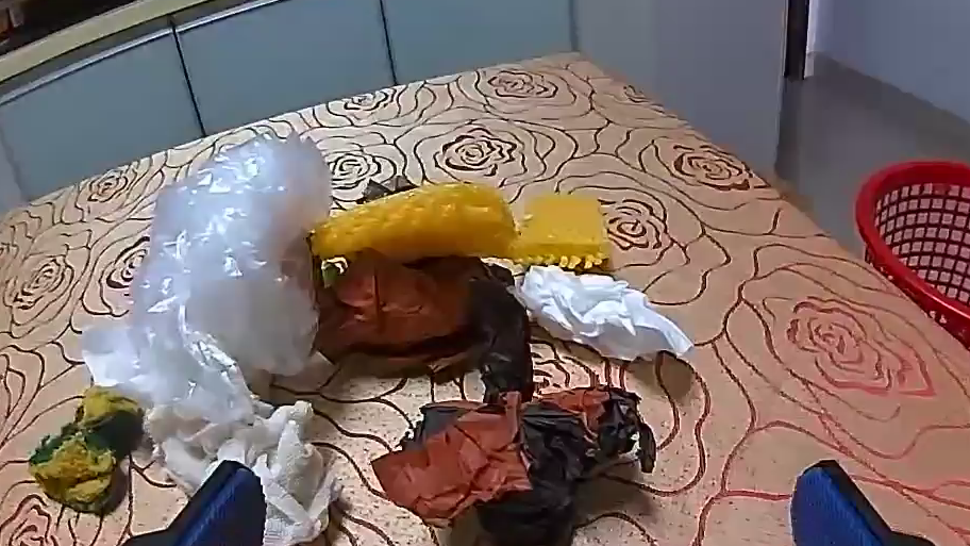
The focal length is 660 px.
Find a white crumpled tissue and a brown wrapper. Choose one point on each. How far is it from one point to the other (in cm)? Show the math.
White crumpled tissue: pixel (598, 313), depth ~ 28.7 cm
Brown wrapper: pixel (419, 303), depth ~ 27.2 cm
Gap in the image plane ~ 7.6 cm
Depth gap = 28.7 - 27.2 = 1.5 cm
Distance = sqrt(gap in the image plane**2 + depth gap**2) = sqrt(7.6**2 + 1.5**2) = 7.7 cm
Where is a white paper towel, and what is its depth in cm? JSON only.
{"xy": [290, 477], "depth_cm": 21.5}
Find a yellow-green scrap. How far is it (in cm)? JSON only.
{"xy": [85, 450], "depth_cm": 23.5}
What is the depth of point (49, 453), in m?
0.23
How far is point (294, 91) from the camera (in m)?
1.08
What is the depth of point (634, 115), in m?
0.51
